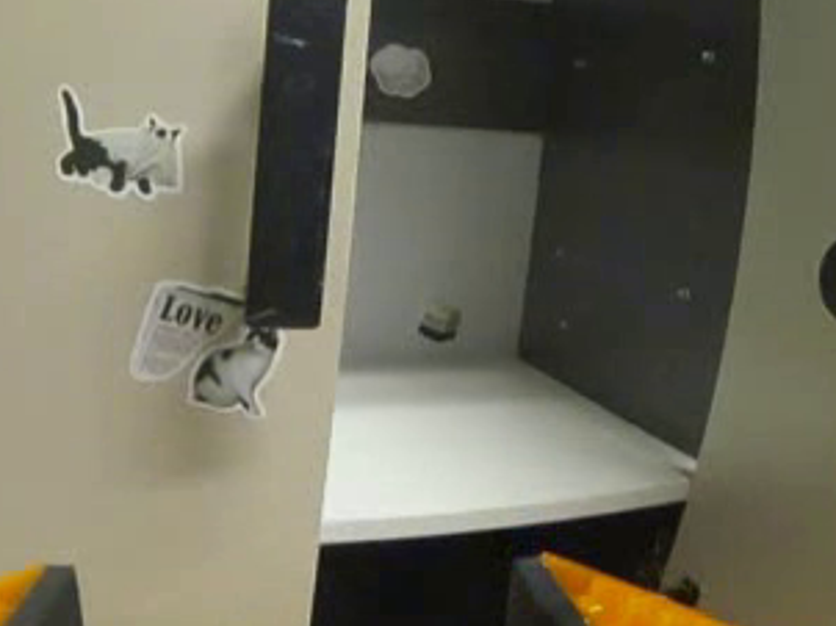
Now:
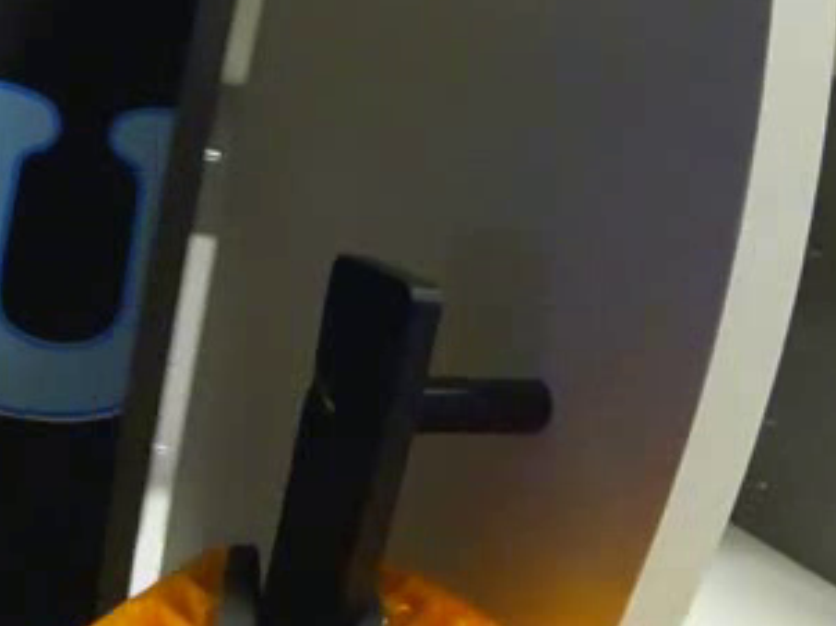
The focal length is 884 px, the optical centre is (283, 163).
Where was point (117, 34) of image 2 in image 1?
out of view
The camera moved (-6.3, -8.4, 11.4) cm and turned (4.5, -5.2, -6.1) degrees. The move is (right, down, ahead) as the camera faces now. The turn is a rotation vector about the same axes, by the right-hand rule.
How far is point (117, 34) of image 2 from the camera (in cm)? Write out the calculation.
Match in image 1: out of view, so can't triangulate
Estimated depth ≈ 61.3 cm
